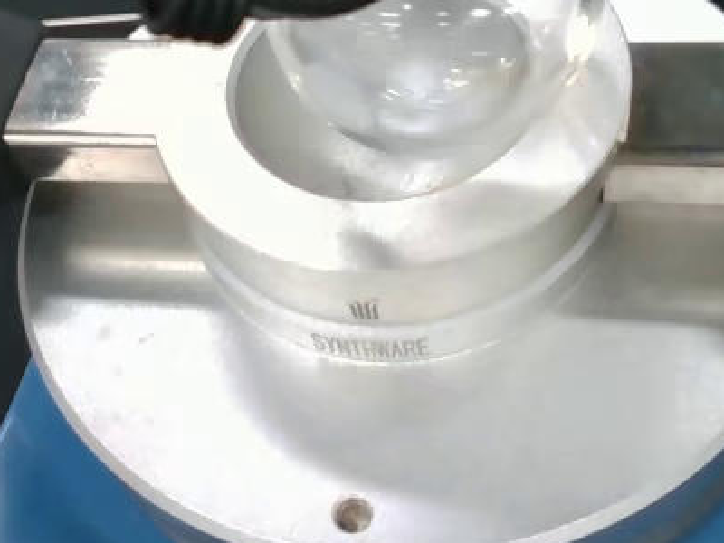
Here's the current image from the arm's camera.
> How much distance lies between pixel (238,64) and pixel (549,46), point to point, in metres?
0.055 m
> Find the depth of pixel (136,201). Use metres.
0.211 m
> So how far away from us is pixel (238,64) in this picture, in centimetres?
19.3 cm
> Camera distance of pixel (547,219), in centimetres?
17.0 cm
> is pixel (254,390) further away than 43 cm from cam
No
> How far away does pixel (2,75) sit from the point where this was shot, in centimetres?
20.4 cm
